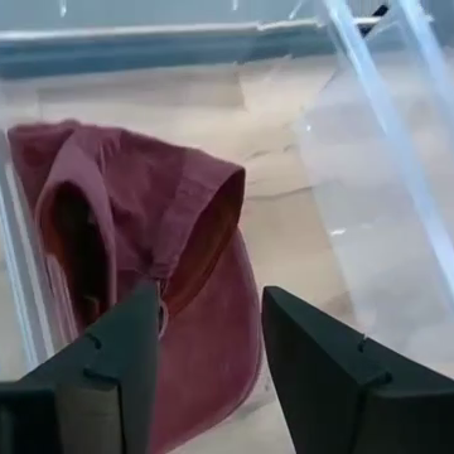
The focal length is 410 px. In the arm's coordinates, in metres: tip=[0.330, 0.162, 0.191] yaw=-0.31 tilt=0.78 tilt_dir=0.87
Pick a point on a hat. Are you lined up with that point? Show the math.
Hat: at (138, 257)
Spot straight below the gripper: (99, 349)
Error right in the image: about 0.003 m
Error up in the image: about 0.041 m
Image right, in the arm's axes = (cos(yaw), sin(yaw)) = (cos(-0.31), sin(-0.31)) = (0.952, -0.305)
Image up, in the arm's axes = (-sin(yaw), cos(yaw)) = (0.305, 0.952)
Move = error right * image right + error up * image up = 0.003 * (0.952, -0.305) + 0.041 * (0.305, 0.952) = (0.015, 0.038) m
Goal = tip + move = (0.330, 0.162) + (0.015, 0.038) = (0.345, 0.200) m
Distance to move = sqrt(0.015^2 + 0.038^2) = 0.041 m
Lined up (within 0.02 m)? 0.041 >= 0.02, so no
